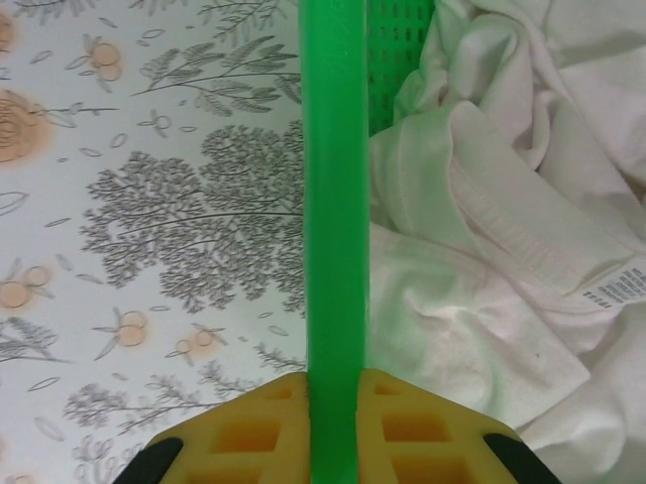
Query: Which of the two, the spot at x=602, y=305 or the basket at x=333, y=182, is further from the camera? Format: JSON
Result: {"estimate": "spot at x=602, y=305"}
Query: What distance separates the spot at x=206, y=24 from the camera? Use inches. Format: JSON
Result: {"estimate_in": 7.0}
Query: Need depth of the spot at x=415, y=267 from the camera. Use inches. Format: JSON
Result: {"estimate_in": 6.3}
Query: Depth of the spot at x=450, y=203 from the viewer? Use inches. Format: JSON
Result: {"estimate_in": 6.2}
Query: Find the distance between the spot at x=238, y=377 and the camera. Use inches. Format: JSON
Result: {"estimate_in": 7.0}
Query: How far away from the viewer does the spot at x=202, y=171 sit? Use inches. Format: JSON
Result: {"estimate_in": 6.9}
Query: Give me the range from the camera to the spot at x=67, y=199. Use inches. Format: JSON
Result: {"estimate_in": 6.4}
